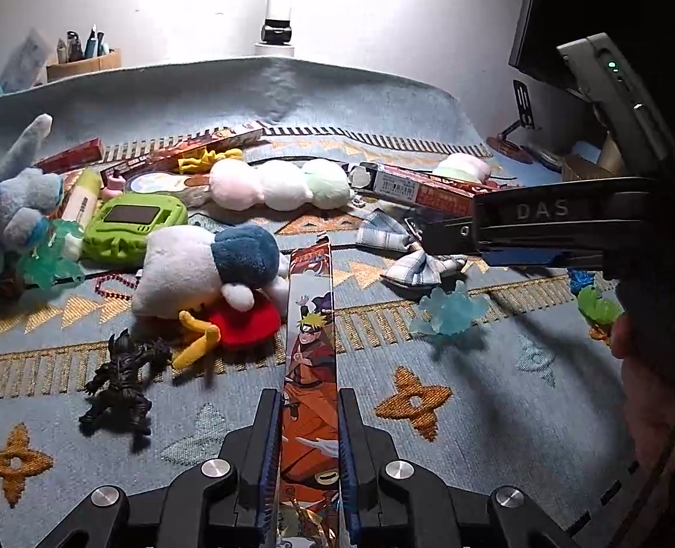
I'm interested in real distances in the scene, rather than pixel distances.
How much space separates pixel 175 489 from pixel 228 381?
0.102 m

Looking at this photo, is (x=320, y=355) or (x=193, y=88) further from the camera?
(x=193, y=88)

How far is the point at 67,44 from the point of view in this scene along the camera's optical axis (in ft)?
0.805

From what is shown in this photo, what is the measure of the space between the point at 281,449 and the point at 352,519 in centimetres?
3.9

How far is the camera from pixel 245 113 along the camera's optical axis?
38.3 cm

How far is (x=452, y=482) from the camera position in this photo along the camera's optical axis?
140 millimetres

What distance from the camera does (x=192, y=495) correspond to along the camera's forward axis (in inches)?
2.39

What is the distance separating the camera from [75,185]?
9.51 inches

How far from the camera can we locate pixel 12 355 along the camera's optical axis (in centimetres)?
13.8

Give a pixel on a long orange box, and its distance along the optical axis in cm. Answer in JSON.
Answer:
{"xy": [310, 386], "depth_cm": 11.2}

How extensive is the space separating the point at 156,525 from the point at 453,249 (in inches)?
7.00

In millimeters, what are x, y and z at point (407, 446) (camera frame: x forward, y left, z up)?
(152, -34, -79)

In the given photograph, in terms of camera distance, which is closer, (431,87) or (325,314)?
(325,314)

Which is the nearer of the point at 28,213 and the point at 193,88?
the point at 28,213

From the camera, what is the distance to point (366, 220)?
272 millimetres

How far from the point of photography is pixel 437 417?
0.548ft

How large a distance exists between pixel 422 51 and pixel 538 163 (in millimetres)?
306

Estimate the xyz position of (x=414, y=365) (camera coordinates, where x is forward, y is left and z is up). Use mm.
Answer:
(190, -42, -49)
